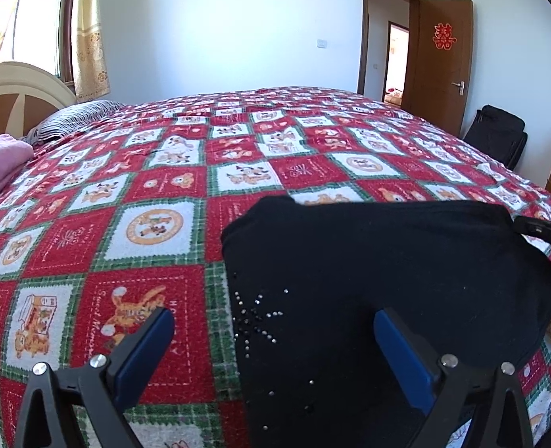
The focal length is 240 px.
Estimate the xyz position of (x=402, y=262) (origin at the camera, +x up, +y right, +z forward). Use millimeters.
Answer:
(-24, 83, 142)

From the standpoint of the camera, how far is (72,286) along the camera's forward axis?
0.132m

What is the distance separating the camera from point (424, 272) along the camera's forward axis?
13.6 cm

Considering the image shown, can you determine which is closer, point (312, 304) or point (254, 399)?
point (254, 399)

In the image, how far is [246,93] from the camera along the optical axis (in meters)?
1.103

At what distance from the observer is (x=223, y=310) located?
5.37 inches

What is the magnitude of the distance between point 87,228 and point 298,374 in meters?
0.225

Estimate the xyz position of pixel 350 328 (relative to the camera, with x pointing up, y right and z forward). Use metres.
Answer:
(-0.052, 0.038, 0.111)

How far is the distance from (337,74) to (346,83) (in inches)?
5.28

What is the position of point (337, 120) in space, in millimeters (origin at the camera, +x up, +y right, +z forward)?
(247, 147, 530)

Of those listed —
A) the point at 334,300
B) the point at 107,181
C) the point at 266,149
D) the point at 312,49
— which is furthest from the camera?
the point at 312,49

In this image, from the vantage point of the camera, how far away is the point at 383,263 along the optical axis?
0.461 feet

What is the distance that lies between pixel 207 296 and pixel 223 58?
7.670 ft

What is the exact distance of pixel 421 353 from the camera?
0.066m

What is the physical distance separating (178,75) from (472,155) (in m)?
2.274

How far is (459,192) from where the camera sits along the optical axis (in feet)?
0.938

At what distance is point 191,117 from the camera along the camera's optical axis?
0.546 m

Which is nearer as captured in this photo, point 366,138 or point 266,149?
point 266,149

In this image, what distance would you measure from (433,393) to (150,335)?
0.338 feet

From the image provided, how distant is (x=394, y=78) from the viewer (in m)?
3.645

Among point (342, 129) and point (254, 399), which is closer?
point (254, 399)

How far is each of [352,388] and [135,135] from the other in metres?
0.591

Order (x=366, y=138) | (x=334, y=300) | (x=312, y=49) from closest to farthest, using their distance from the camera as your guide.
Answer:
(x=334, y=300) < (x=366, y=138) < (x=312, y=49)
